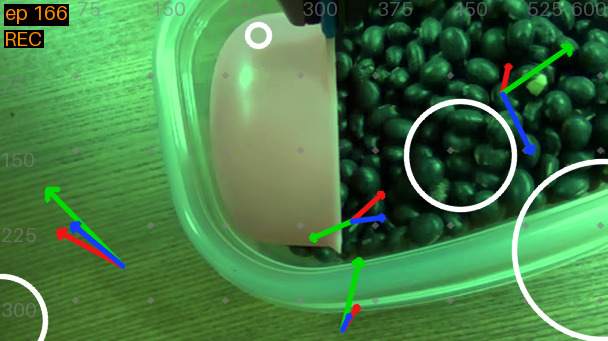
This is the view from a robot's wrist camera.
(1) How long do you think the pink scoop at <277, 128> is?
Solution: about 0.07 meters
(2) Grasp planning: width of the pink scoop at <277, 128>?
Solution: about 0.04 meters
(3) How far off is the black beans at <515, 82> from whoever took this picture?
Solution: about 0.13 meters
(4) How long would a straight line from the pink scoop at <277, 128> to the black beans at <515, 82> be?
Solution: about 0.07 meters
